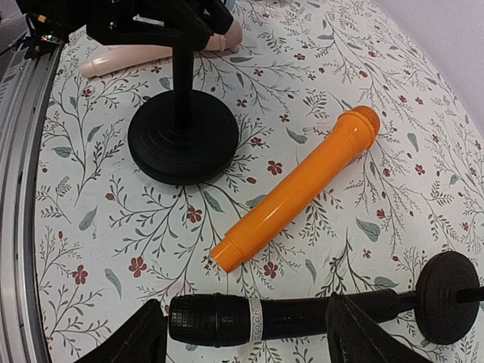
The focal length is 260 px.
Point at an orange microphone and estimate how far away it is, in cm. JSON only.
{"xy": [352, 136], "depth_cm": 24.2}
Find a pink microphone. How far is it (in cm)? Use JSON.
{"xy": [123, 57], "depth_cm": 29.7}
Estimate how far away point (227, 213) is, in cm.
24.4
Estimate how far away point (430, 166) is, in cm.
28.9
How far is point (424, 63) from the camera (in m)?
0.399
